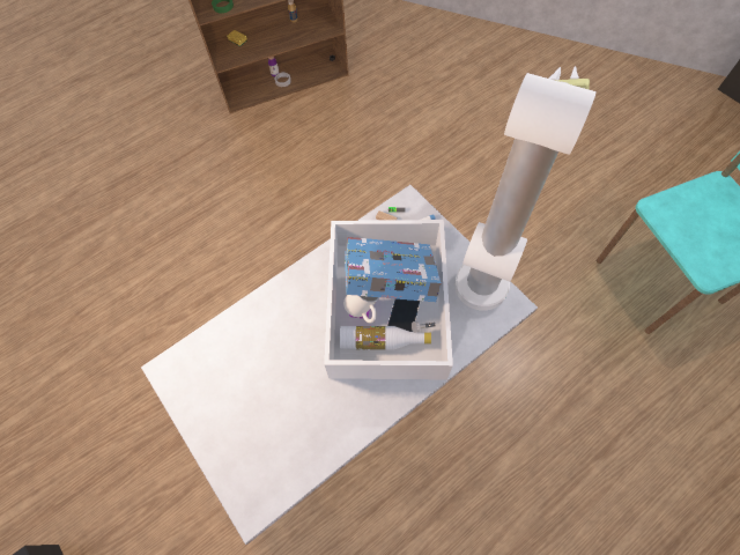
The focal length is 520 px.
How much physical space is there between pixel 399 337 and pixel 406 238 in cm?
29.8

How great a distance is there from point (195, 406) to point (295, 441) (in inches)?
10.72

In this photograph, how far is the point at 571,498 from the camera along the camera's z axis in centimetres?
204.4

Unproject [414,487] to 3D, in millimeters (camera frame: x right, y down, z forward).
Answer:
(175, 831, 2071)

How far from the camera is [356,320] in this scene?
139.7 cm

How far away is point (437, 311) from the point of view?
1404 millimetres

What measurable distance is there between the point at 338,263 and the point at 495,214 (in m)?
0.51

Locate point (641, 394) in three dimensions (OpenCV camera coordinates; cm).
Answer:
(112.9, 49.0, 221.8)

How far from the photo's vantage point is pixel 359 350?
135.9 cm

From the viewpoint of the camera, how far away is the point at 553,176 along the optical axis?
272.7 centimetres

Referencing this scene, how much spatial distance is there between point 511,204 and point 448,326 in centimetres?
34.4

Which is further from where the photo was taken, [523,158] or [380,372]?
[380,372]

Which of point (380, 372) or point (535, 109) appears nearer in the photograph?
point (535, 109)

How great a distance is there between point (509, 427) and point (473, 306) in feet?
3.25

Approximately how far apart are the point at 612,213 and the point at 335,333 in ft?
6.05

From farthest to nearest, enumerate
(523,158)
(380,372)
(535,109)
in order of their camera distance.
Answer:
(380,372) > (523,158) > (535,109)

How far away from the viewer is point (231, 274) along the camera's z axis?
2514 millimetres

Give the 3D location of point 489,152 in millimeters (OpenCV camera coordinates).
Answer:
(637, -669, 2809)

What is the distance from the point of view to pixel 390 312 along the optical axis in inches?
55.32

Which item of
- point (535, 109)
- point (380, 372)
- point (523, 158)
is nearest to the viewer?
point (535, 109)

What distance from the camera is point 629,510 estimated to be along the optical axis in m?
2.02

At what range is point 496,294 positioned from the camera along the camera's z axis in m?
1.39
